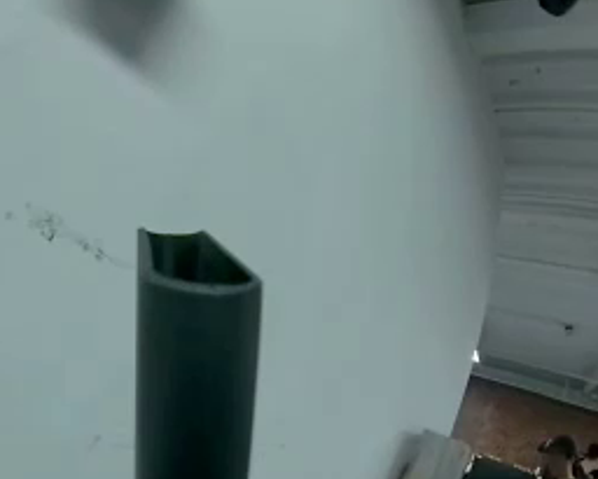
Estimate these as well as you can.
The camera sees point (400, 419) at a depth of 87.0 centimetres.
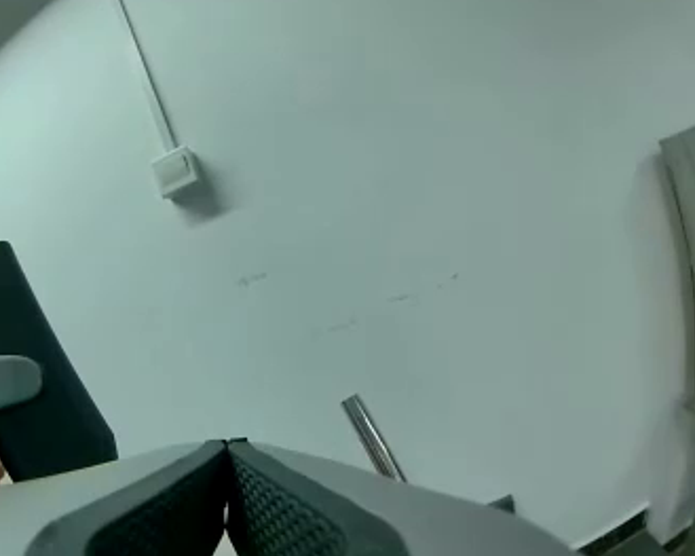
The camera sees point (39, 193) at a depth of 57.7 centimetres.
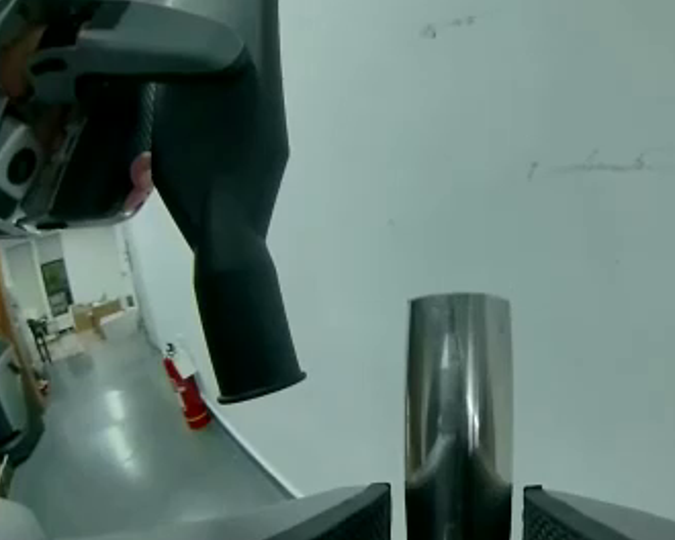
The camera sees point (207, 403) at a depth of 137.5 centimetres.
